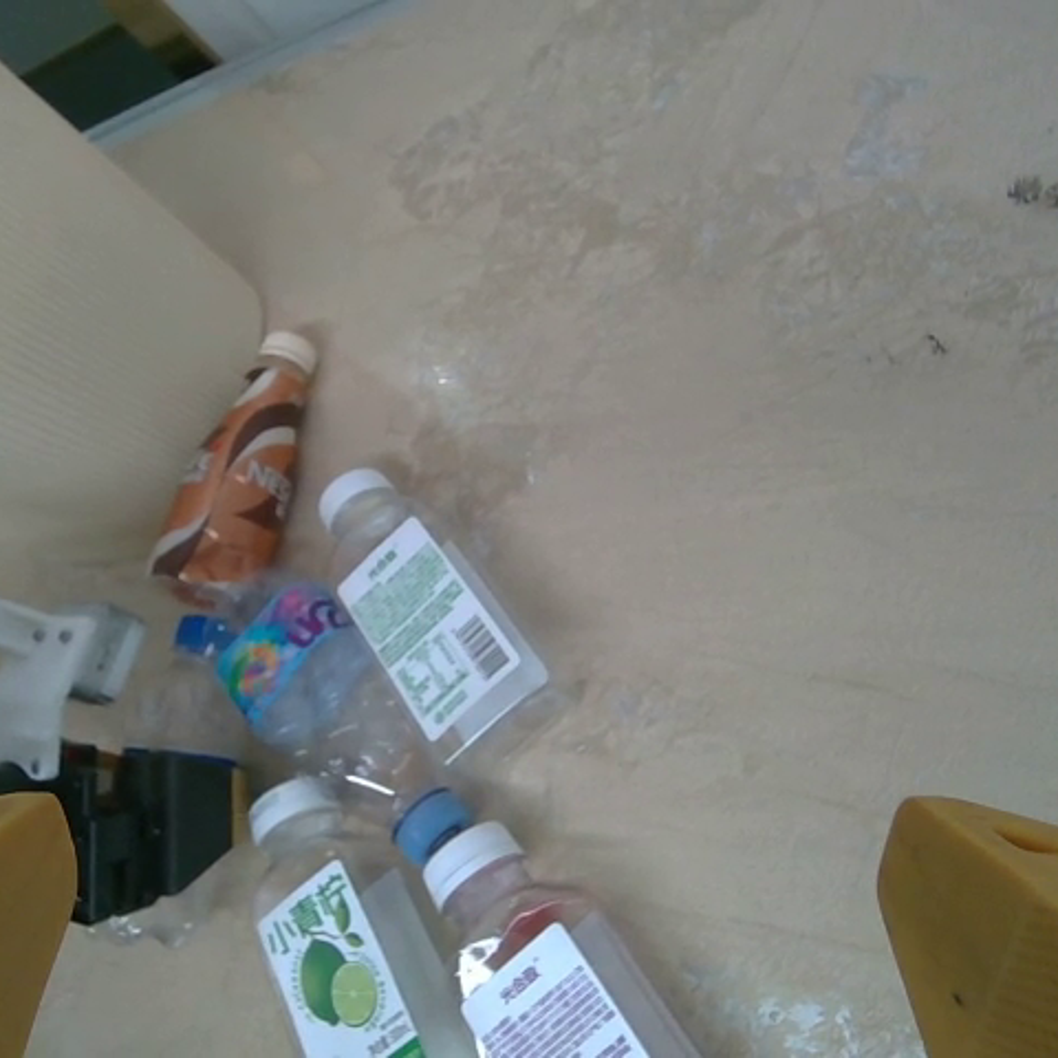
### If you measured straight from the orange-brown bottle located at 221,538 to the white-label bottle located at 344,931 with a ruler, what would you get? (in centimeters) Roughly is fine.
20 centimeters

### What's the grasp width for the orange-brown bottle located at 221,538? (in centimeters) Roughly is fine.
5 centimeters

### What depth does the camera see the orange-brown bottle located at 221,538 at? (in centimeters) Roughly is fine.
45 centimeters

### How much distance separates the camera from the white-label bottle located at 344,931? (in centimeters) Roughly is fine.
35 centimeters

